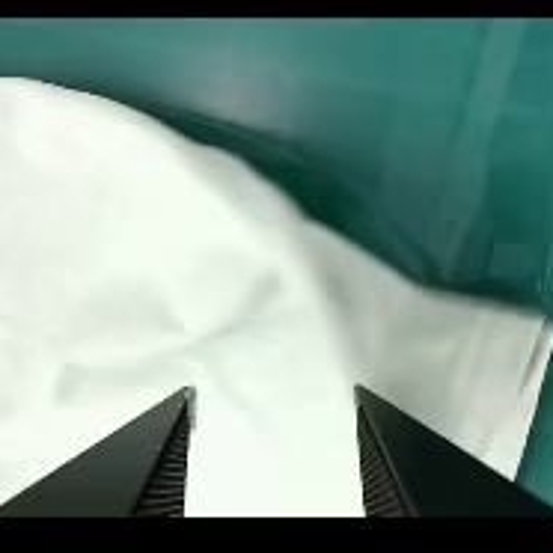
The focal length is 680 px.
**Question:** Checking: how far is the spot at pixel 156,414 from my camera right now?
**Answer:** ~14.4 cm.

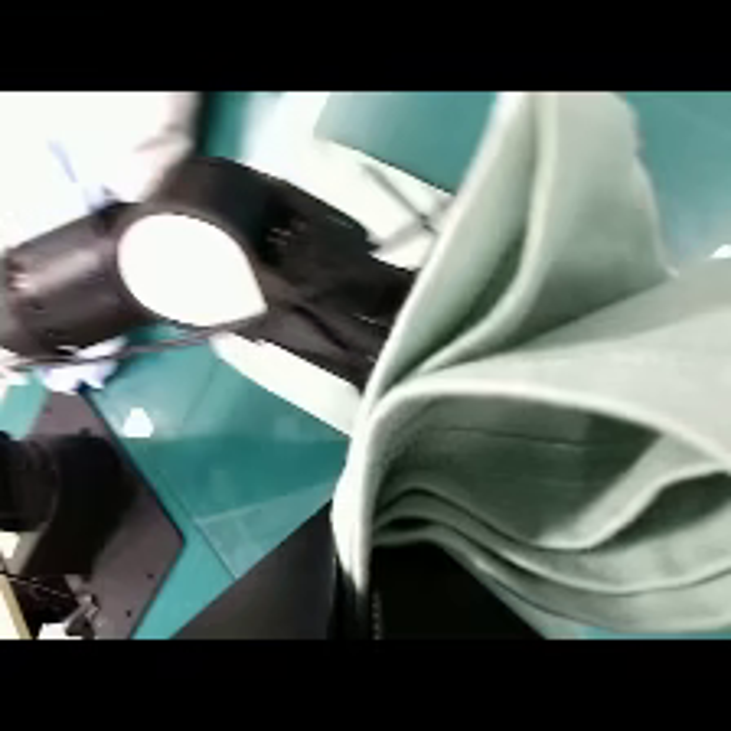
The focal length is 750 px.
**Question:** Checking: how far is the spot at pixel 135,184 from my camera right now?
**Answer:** ~68.5 cm.

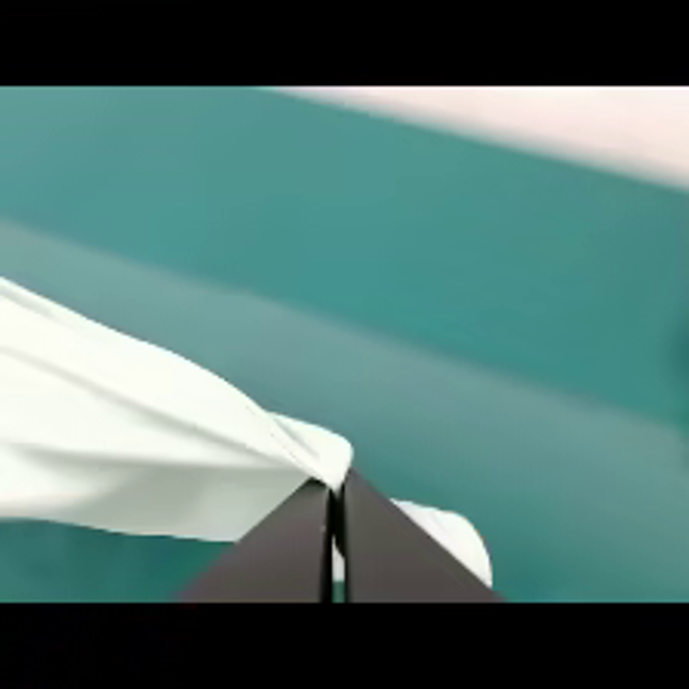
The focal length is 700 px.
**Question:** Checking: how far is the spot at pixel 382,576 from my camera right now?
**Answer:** ~11.7 cm.

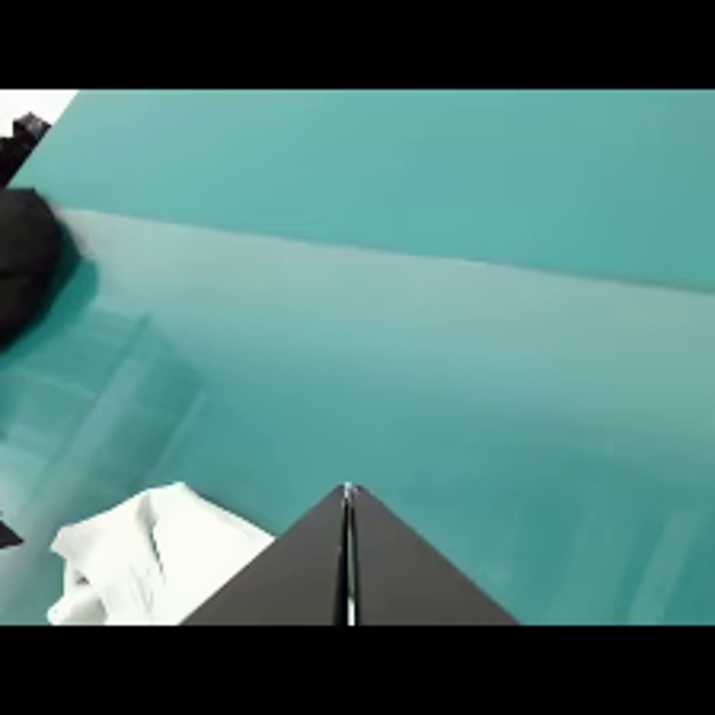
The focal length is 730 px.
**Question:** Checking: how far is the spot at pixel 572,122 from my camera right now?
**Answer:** ~75.0 cm.

